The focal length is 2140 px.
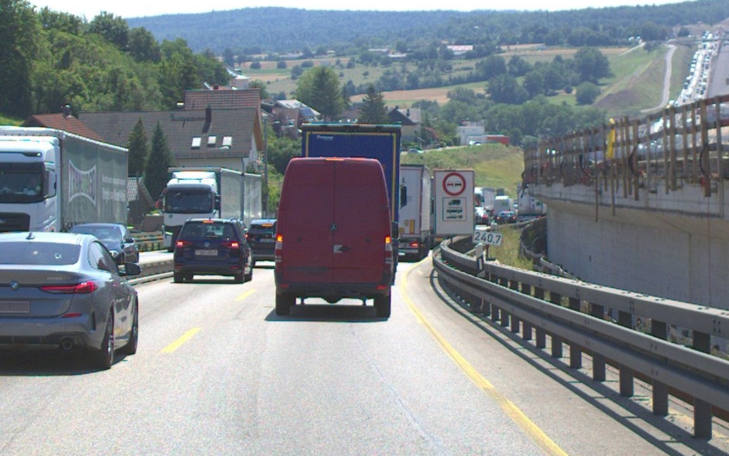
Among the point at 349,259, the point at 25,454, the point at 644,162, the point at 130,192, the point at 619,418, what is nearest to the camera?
the point at 25,454

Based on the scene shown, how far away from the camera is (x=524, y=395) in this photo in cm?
1986

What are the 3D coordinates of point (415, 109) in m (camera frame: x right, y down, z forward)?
(1.32, -3.04, 55.27)

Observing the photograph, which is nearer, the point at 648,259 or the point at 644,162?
the point at 644,162

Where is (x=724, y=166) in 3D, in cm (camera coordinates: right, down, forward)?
(699, -118, 4186)

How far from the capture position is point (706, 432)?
16580mm

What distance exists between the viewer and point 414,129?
55080 millimetres

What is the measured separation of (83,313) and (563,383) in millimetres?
4840

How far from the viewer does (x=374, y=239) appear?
34.8 meters

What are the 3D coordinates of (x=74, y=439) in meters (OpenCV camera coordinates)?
(-2.06, 1.49, 15.17)

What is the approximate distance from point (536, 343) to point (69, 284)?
983cm

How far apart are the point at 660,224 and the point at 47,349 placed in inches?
1599

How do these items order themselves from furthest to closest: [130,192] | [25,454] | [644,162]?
[130,192] > [644,162] > [25,454]

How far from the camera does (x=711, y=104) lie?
43328mm

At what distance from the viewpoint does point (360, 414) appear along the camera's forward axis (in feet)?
58.1

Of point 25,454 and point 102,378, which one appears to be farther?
point 102,378

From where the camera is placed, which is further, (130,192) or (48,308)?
(130,192)

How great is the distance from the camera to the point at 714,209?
4442 cm

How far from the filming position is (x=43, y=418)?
54.7 ft

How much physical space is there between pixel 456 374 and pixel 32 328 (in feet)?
15.3

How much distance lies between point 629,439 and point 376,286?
18874 millimetres

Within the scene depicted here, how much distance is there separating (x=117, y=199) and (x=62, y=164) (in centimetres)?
870

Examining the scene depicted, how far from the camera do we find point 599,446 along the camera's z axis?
15323 mm
